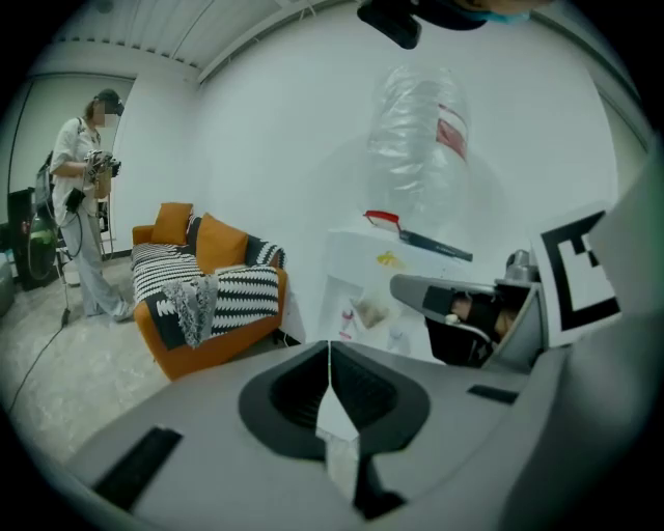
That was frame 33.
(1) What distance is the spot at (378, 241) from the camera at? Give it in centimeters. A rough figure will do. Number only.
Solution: 28
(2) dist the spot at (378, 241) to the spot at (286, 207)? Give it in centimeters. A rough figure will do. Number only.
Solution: 64
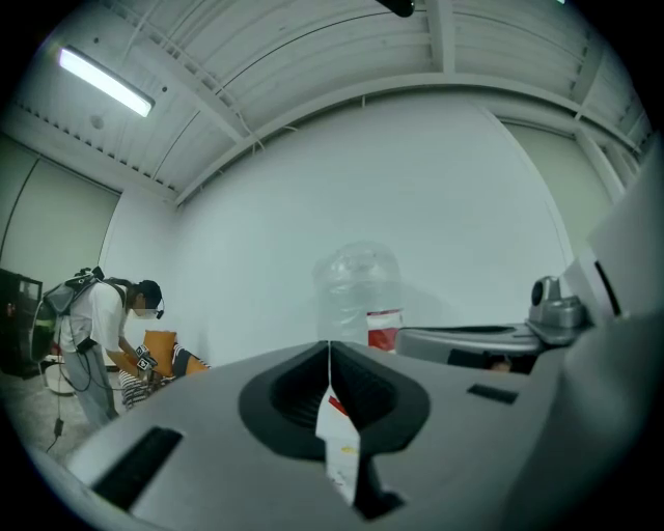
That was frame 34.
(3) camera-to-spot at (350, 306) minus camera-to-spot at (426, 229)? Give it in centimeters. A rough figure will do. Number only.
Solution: -24
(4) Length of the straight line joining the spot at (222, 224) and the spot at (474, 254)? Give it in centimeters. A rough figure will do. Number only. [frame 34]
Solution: 177
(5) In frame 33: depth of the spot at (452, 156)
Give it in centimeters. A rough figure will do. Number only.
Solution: 23
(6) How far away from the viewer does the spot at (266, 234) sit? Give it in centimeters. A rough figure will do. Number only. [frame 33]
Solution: 87
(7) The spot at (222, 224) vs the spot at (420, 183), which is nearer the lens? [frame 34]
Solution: spot at (420, 183)
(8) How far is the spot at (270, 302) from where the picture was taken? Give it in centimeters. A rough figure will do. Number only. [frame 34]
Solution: 83
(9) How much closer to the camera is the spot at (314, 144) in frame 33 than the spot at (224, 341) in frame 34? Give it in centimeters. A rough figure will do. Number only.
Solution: 28
